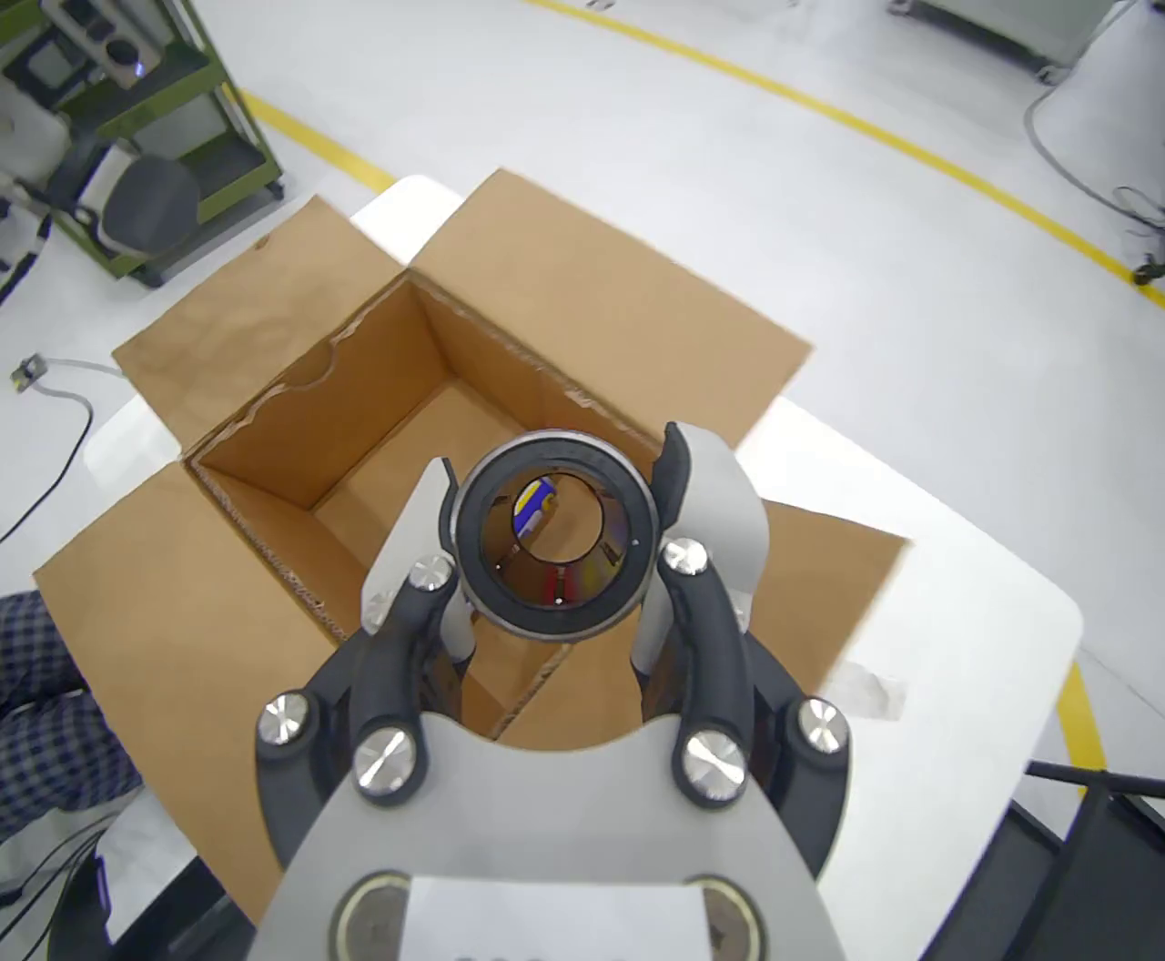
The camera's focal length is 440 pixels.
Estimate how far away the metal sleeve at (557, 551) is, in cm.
10.1
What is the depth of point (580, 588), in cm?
10.4
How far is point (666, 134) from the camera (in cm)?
166.4
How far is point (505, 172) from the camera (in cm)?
35.8
